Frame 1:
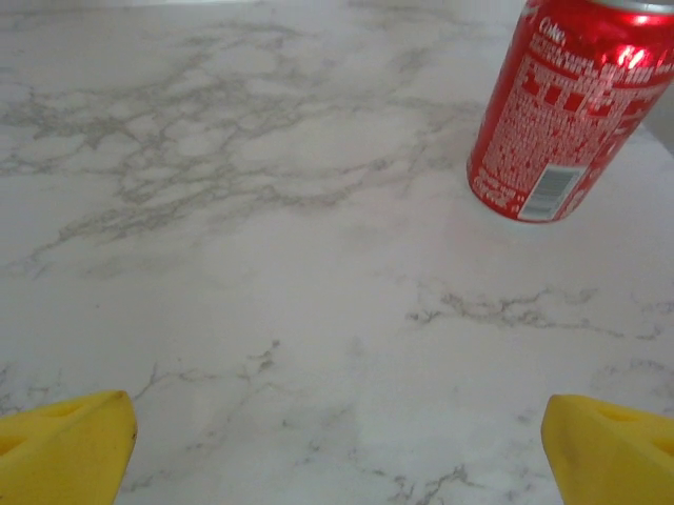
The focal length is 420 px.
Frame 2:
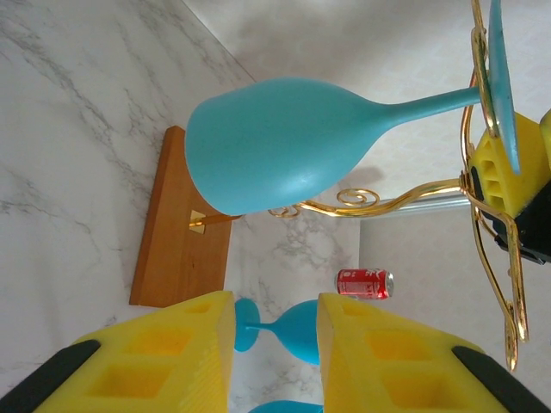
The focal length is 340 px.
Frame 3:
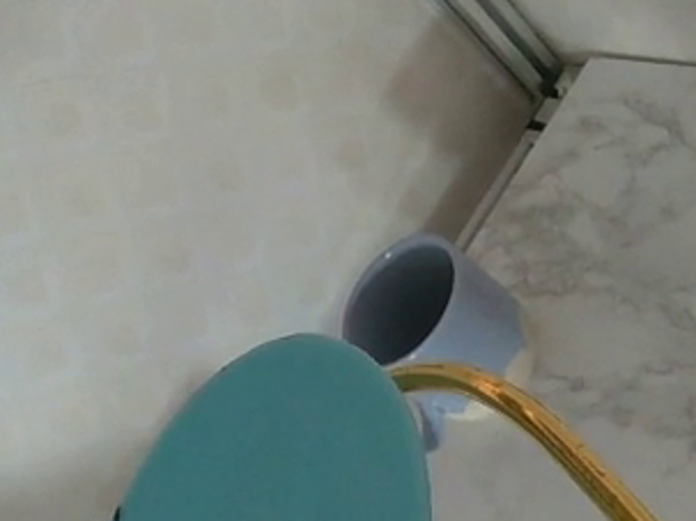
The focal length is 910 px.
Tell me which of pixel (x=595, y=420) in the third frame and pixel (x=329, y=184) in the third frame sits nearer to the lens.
pixel (x=595, y=420) in the third frame
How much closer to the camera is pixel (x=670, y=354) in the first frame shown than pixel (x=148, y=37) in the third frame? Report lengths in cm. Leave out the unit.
39.1
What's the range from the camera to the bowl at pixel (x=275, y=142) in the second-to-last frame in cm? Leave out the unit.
17.7
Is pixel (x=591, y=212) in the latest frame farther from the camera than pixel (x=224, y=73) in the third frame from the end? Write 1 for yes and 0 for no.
1
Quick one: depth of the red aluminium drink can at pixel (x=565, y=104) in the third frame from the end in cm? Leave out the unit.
16.6
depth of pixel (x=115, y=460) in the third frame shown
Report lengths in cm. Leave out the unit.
63.7
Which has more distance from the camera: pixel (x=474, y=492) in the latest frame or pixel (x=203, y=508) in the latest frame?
pixel (x=474, y=492) in the latest frame
